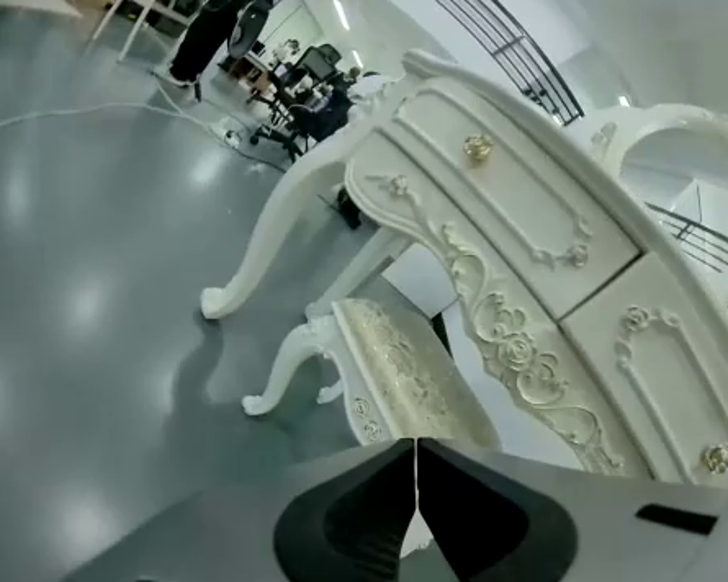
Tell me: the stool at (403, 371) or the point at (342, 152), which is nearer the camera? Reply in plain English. Of the stool at (403, 371) and the point at (342, 152), the camera is closer to the stool at (403, 371).
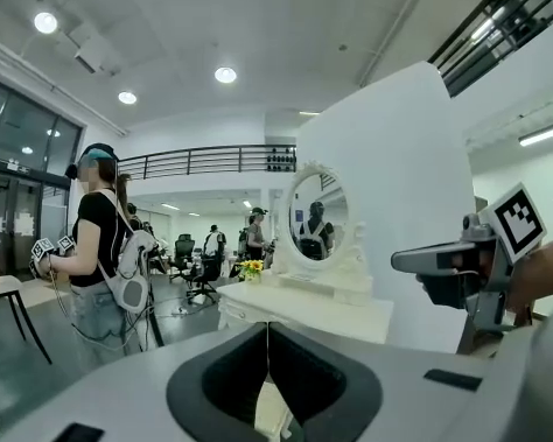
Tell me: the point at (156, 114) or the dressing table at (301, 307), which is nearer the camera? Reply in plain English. Of the point at (156, 114) and the dressing table at (301, 307), the camera is closer to the dressing table at (301, 307).
